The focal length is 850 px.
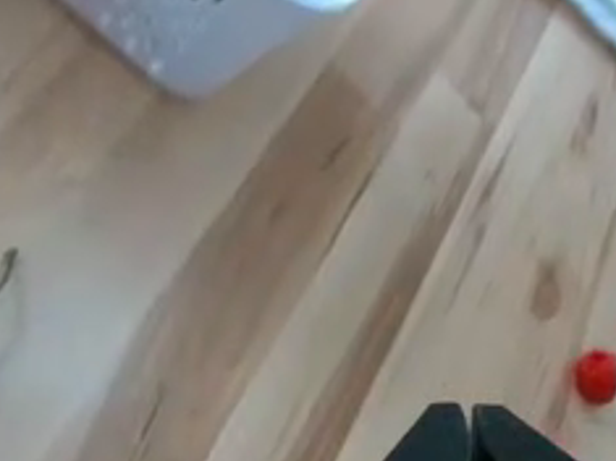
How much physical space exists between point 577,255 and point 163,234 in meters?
0.227

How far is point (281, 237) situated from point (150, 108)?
66 millimetres

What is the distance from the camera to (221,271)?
12.09 inches

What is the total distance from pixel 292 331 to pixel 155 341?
0.054 m

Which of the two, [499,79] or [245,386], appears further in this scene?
[499,79]

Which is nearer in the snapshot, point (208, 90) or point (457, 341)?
point (208, 90)

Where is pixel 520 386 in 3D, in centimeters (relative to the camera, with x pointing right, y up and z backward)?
(9.6, -7.0, -37.2)

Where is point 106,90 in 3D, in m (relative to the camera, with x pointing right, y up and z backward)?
(-0.068, 0.048, -0.307)

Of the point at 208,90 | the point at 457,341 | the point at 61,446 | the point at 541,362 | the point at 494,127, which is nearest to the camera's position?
the point at 61,446

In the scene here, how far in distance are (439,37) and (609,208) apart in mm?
135

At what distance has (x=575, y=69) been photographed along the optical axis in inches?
19.06

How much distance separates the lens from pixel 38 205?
0.914 feet

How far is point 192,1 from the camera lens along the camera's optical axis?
27.3cm

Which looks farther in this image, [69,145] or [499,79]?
[499,79]

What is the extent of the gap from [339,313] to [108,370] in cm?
9.5

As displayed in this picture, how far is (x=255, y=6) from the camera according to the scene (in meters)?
0.262

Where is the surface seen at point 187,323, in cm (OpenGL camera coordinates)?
(-4.0, -3.2, -29.3)

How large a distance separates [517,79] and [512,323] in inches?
5.50

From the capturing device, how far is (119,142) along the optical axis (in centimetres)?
30.2

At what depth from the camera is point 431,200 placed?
37.9 cm

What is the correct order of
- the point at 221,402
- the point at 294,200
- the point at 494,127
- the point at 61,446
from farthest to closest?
the point at 494,127
the point at 294,200
the point at 221,402
the point at 61,446

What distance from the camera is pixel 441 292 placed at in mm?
364

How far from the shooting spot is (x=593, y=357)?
391 mm
